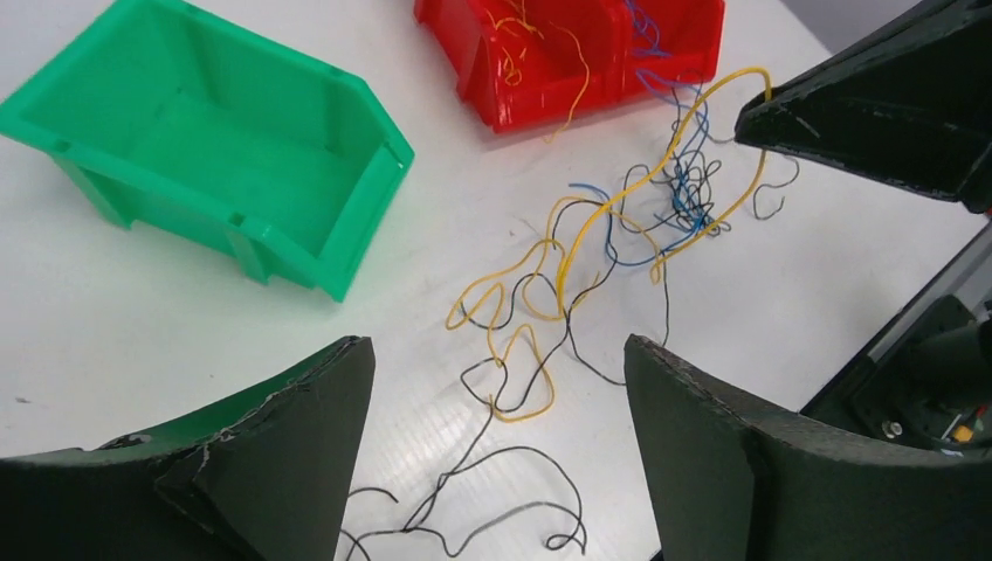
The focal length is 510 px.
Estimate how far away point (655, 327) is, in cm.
38.7
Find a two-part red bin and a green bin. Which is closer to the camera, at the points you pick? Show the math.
Two-part red bin: at (518, 64), depth ≈ 44.7 cm
Green bin: at (221, 140), depth ≈ 34.8 cm
Compare the depths: 34.8 < 44.7
Answer: green bin
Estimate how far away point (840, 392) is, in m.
0.407
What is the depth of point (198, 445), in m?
0.069
